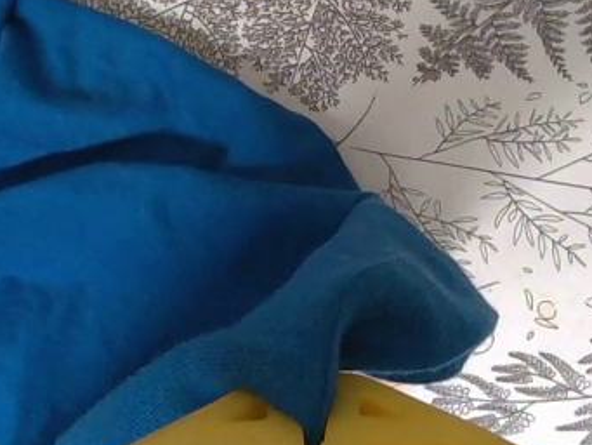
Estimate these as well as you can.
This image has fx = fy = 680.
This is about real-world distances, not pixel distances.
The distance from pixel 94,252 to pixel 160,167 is 39 mm.
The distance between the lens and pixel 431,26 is 238 mm.
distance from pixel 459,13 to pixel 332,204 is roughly 82 mm
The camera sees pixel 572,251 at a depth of 224 mm.
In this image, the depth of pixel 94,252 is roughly 245 mm.
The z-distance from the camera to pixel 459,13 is 236 mm.
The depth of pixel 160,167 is 239 mm.
